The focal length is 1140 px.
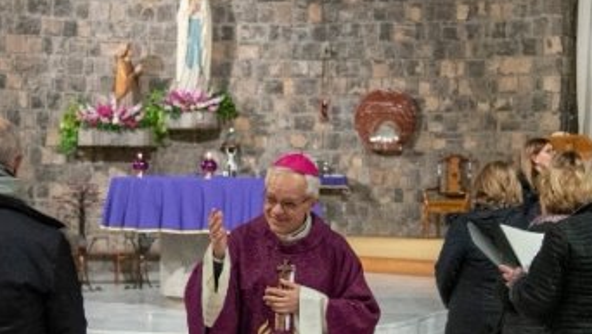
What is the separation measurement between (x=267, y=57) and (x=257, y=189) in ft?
22.3

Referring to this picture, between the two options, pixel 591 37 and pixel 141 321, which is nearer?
pixel 141 321

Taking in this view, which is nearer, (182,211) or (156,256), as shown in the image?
(182,211)

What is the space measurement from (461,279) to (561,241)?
2.11m

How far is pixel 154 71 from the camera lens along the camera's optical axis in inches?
610

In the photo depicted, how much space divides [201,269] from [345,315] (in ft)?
1.58

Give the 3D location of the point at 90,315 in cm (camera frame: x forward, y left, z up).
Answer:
(901, 163, -118)

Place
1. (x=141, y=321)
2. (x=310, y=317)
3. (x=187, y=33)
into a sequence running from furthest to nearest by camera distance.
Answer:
(x=187, y=33), (x=141, y=321), (x=310, y=317)

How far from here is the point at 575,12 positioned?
48.8ft

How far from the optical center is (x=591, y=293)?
371 centimetres

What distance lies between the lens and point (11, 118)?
14750 mm

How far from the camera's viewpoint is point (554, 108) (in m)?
14.7

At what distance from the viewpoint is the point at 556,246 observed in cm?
370

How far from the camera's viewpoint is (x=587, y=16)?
1461 cm

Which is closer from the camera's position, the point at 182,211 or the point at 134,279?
the point at 182,211

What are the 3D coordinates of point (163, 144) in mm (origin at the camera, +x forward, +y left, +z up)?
(15076, 1750, 295)

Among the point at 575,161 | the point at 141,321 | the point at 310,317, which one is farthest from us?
the point at 141,321

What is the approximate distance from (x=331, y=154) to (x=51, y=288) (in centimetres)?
1224

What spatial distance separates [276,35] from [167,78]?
5.27ft

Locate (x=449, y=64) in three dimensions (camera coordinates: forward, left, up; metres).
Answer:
(15.47, -2.06, 1.37)

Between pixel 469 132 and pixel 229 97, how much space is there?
3.24m

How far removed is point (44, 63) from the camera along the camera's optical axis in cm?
1503

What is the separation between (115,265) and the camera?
41.5 ft
